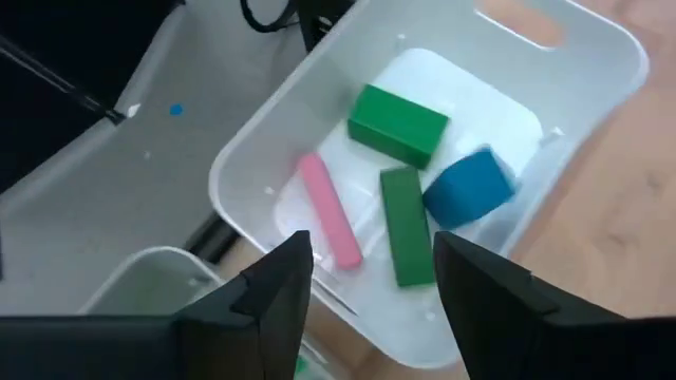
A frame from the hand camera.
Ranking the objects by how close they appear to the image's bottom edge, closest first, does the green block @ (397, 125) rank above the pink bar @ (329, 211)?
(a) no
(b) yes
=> (a)
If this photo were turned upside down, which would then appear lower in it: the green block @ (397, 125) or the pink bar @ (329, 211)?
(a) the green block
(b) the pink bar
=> (a)
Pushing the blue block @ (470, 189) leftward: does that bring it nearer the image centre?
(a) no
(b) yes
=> (b)
